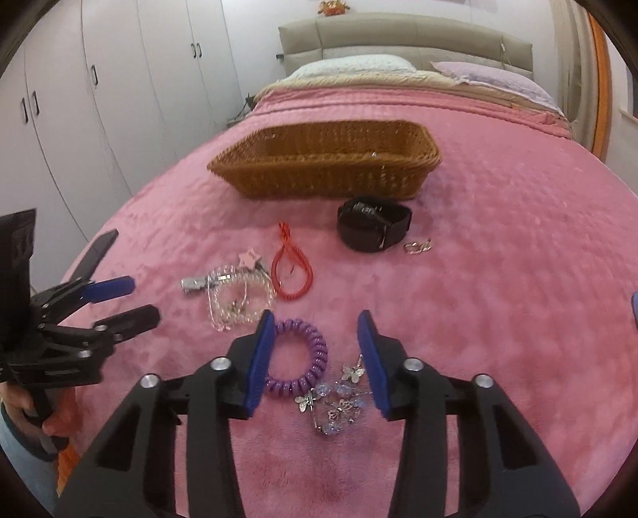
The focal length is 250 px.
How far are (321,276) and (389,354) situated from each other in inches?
4.79

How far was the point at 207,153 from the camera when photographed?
1.892 feet

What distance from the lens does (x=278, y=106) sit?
0.937 meters

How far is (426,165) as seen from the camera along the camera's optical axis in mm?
211

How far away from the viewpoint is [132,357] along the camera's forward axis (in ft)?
0.522

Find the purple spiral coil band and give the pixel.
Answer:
[297, 365]

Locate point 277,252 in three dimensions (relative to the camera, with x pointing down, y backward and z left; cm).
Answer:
(-0.6, -22.9, 3.8)

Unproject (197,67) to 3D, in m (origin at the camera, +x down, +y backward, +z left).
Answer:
(-1.328, -1.152, 0.836)

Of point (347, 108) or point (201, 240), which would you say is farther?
point (347, 108)

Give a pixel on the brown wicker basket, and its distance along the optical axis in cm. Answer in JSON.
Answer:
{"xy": [325, 169], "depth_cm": 24.6}

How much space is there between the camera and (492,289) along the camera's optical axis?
16.2 centimetres

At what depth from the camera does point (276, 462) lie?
0.336ft

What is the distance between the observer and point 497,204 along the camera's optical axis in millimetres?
241

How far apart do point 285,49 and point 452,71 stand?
3.852 ft

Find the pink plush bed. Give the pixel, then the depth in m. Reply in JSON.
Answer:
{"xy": [499, 279], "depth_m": 0.167}

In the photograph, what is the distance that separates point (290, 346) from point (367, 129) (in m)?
0.342

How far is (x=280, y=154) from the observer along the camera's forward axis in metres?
0.404

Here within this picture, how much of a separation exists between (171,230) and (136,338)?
0.171 metres

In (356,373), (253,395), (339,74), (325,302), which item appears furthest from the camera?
(339,74)

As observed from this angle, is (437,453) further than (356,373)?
No
